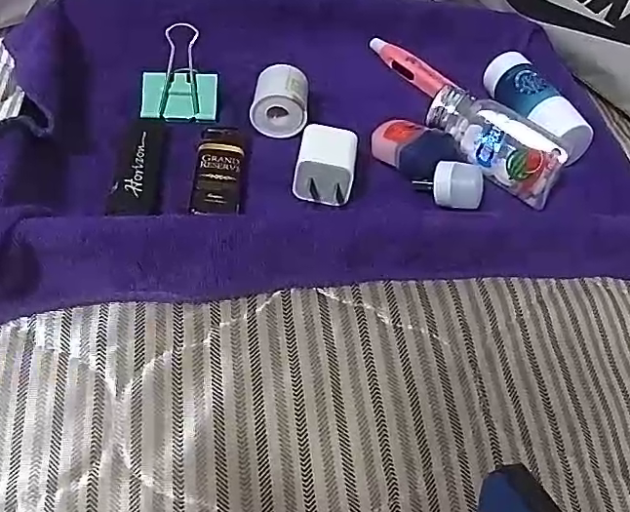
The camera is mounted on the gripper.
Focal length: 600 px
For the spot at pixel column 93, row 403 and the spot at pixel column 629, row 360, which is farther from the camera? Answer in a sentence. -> That's the spot at pixel column 629, row 360.
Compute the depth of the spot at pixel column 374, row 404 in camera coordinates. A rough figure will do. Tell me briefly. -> About 0.24 m from the camera.
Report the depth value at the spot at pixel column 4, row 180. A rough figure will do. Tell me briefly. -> Maybe 0.23 m.
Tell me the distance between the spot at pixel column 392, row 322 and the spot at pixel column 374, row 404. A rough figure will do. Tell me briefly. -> Just about 0.04 m.
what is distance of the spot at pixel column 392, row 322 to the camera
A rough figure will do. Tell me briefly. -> 0.26 m from the camera.
